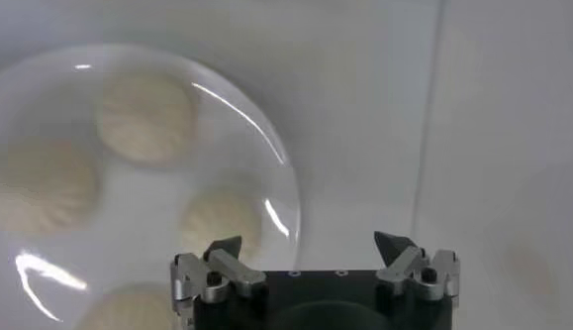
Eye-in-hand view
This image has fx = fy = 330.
In terms of distance to the camera, which is greater: the spot at pixel (230,91) or the spot at pixel (500,152)?
a) the spot at pixel (500,152) b) the spot at pixel (230,91)
Answer: a
For the spot at pixel (338,286) and the spot at pixel (209,132), whose distance to the camera is larger?
a) the spot at pixel (338,286) b) the spot at pixel (209,132)
Answer: b
hey which is further back, the spot at pixel (287,229) or the spot at pixel (566,59)
a) the spot at pixel (566,59) b) the spot at pixel (287,229)
Answer: a
